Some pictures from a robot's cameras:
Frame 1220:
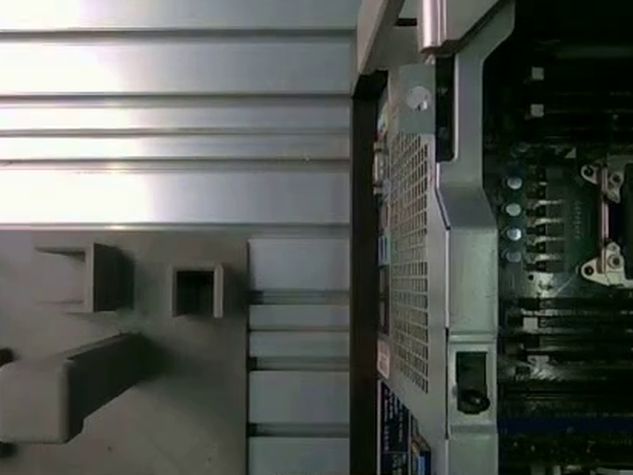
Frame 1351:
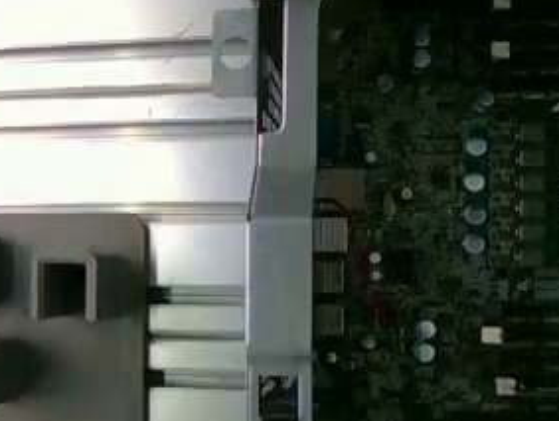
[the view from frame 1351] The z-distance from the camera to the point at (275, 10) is 21.6 cm.
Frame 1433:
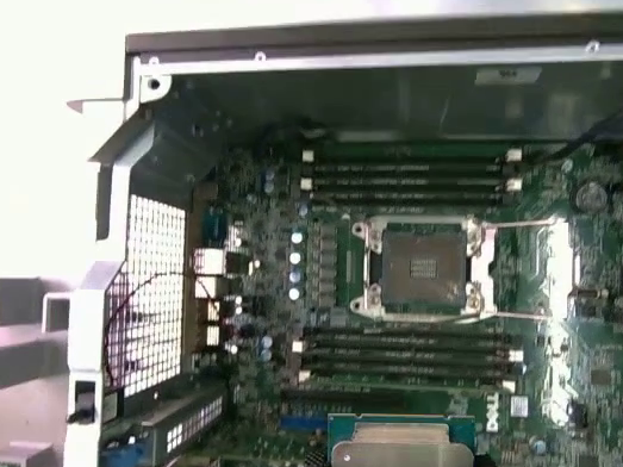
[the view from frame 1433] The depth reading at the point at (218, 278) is 33.4 cm.
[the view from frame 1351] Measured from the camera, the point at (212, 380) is 36.5 cm away.
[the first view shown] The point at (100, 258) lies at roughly 32.2 cm from the camera.
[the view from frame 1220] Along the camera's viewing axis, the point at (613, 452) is 28.8 cm out.
